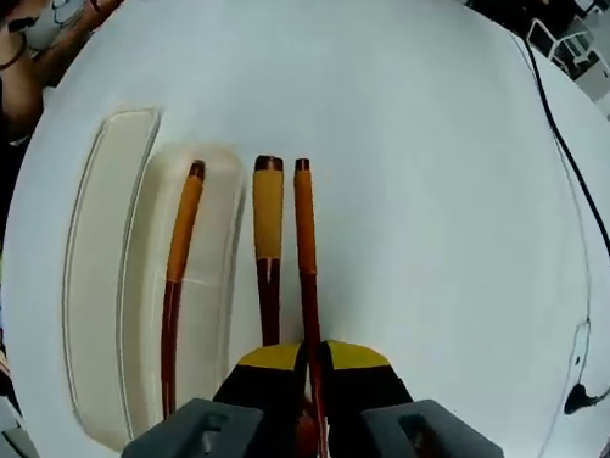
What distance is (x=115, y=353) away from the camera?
0.11 meters

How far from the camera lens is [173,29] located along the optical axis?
0.528ft

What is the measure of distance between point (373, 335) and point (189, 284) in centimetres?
9.8

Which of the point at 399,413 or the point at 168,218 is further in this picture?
the point at 168,218

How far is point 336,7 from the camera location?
17.6 cm

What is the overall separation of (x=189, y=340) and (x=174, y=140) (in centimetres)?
11.6

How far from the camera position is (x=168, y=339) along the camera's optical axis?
110mm

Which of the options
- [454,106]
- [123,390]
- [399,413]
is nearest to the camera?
[399,413]

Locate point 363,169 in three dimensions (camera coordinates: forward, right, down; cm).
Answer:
(14.2, 3.3, -3.4)

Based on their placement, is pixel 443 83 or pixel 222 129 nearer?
pixel 222 129

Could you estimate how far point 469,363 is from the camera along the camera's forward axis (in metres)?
0.12

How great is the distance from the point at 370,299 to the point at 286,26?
21.4 centimetres

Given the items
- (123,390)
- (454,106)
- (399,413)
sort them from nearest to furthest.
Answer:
1. (399,413)
2. (123,390)
3. (454,106)

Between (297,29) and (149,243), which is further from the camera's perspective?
(297,29)

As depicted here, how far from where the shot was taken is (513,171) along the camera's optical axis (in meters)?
0.15

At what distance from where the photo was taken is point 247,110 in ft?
0.47

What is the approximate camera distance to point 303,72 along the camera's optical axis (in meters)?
0.15

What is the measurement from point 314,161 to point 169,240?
0.09 metres

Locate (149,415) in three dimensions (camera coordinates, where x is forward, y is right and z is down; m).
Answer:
(0.103, -0.095, 0.112)

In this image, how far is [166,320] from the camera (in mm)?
112

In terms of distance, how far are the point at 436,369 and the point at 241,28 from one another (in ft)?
0.94

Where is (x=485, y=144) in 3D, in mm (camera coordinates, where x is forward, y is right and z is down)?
(155, 138, -65)

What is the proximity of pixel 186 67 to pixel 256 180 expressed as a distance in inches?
4.69
